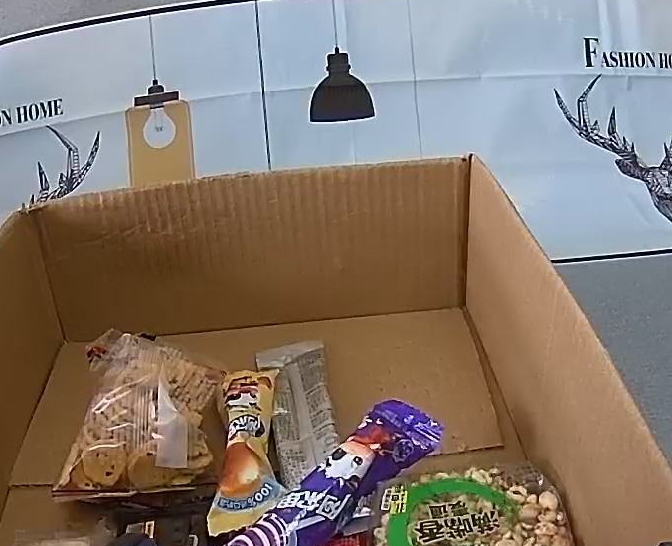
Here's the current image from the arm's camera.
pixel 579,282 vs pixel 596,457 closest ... pixel 596,457
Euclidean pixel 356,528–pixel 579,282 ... 30.8cm
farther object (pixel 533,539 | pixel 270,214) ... pixel 270,214
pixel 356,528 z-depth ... 29.5cm
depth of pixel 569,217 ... 63.7cm
